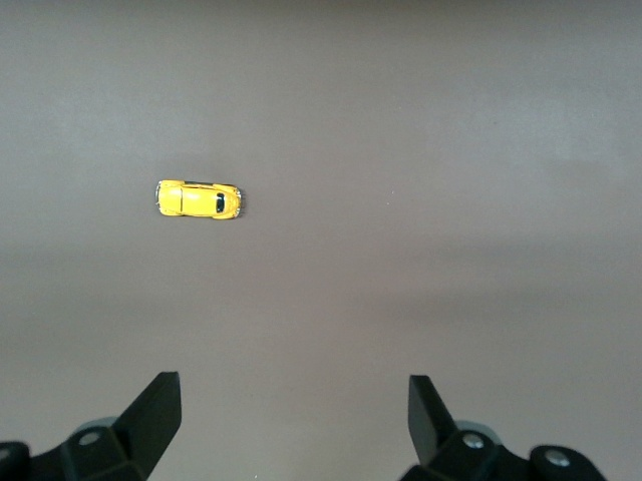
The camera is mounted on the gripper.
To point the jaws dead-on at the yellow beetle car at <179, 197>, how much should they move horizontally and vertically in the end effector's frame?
0.171 metres to the left, 0.077 metres up

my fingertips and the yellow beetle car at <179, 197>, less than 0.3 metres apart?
No

